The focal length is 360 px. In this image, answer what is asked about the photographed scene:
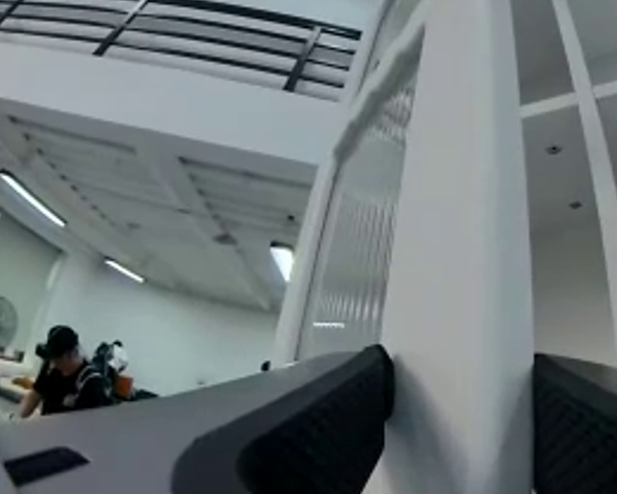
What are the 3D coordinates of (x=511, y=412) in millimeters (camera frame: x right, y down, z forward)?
(55, 52, 92)

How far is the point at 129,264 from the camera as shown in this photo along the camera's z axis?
6410 mm

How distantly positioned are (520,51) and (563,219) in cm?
32.0

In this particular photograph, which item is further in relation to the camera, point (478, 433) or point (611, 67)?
point (611, 67)

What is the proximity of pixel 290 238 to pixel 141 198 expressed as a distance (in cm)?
147.4

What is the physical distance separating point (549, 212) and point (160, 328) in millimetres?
6955

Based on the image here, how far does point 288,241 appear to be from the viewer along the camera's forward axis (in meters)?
3.714

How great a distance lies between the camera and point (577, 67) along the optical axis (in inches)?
8.51

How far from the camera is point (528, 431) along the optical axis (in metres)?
0.091

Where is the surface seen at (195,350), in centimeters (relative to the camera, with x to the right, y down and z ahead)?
(-193.7, 173.6, 645.3)

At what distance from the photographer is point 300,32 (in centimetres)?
252.1

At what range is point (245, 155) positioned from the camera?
198.8cm

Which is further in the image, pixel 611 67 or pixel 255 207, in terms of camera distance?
pixel 255 207

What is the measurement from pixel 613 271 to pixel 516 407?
135 millimetres

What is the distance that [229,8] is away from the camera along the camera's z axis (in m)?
2.565

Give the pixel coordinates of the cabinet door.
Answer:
[468,181]

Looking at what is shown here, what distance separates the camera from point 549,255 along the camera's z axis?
39.6 cm

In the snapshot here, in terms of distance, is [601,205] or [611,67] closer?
[601,205]
